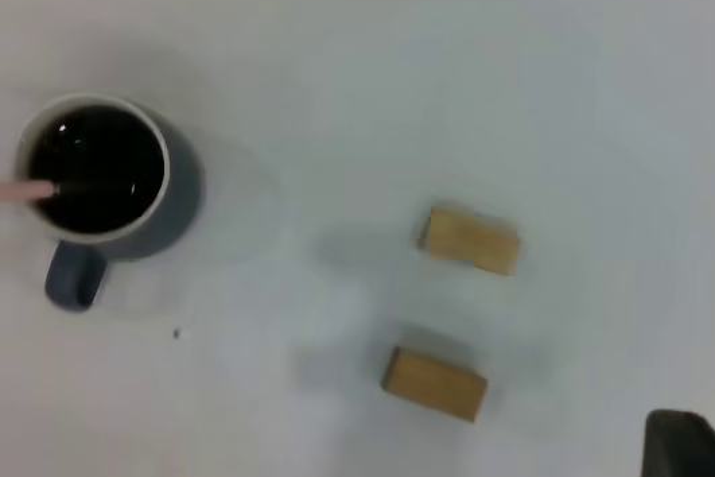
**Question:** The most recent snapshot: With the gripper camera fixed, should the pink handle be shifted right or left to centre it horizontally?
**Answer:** right

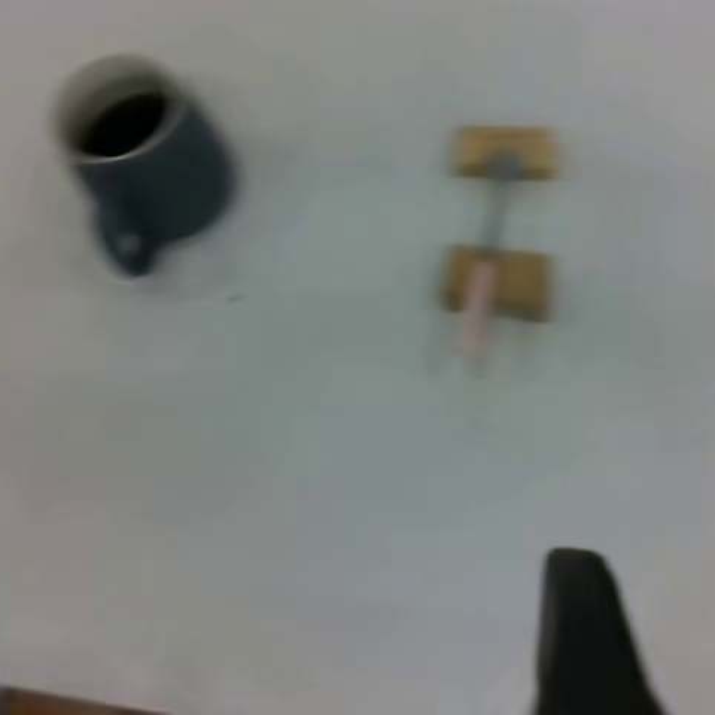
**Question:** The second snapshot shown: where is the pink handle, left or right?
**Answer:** right

